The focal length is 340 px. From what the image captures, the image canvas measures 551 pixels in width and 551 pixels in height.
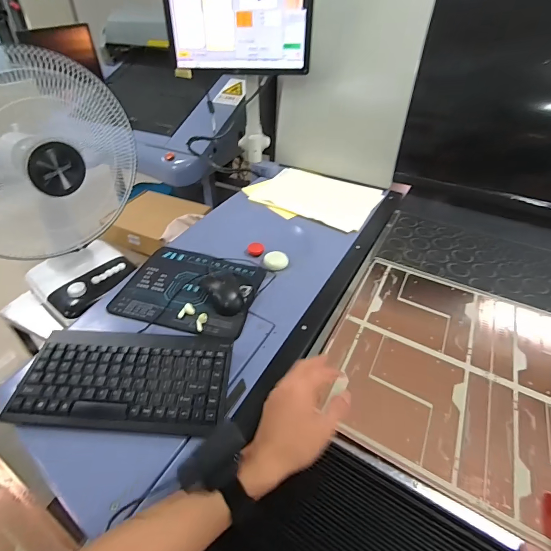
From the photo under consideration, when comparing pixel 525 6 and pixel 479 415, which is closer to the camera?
pixel 479 415

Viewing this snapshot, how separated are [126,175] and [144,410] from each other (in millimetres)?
725

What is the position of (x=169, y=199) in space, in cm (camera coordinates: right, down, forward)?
(-40.9, -29.6, 126.7)

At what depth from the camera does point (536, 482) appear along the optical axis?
0.443 metres

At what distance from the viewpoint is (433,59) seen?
146.7 cm

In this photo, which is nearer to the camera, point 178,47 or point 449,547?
point 449,547

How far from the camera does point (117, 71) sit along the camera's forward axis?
195.6cm

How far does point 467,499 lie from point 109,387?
1.519ft

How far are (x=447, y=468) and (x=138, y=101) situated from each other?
7.992 ft

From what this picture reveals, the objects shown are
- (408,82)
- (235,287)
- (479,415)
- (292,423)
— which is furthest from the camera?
(408,82)

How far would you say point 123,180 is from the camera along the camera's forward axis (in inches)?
37.40

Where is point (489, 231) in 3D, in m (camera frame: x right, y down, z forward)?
(0.568, -0.122, 0.947)

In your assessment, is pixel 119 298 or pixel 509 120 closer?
pixel 119 298

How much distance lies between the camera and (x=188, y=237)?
77.8 centimetres

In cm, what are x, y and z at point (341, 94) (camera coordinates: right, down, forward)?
(17.8, -50.5, 92.1)

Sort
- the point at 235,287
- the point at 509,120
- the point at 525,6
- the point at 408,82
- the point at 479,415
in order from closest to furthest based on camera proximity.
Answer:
the point at 479,415
the point at 235,287
the point at 408,82
the point at 525,6
the point at 509,120

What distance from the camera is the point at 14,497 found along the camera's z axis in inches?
23.26

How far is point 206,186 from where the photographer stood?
1892 millimetres

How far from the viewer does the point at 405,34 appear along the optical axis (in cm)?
81.0

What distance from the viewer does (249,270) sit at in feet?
2.352

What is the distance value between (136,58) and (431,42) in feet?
5.387

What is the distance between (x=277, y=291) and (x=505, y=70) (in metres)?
1.395

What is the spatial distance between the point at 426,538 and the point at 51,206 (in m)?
0.974
